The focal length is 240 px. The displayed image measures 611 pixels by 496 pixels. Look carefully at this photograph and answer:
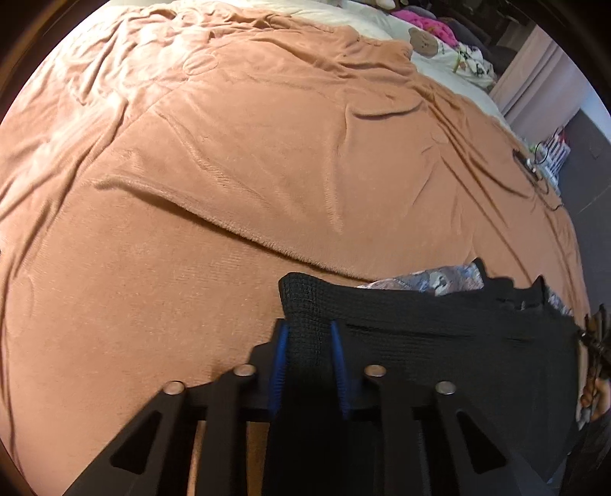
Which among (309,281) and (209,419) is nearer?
(209,419)

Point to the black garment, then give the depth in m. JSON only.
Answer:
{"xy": [439, 343], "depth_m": 0.134}

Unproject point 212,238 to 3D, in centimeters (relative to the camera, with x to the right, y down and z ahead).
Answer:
(-5.6, -1.6, 13.1)

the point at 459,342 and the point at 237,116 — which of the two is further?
the point at 237,116

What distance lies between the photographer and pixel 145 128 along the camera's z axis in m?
0.16

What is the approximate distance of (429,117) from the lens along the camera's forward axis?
0.30 meters

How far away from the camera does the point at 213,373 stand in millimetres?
102

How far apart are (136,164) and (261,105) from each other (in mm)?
147

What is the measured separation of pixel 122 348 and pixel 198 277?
6.1 centimetres

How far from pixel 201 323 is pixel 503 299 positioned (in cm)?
24.8

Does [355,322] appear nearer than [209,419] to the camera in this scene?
No

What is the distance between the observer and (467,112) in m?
0.38

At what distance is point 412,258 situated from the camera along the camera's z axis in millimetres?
169

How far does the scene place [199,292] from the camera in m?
0.12

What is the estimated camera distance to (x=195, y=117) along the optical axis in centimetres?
18.2

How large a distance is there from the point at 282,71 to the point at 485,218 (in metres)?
0.34

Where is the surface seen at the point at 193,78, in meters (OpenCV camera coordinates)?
(-0.154, -0.255, 0.215)

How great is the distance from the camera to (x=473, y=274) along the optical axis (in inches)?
6.40
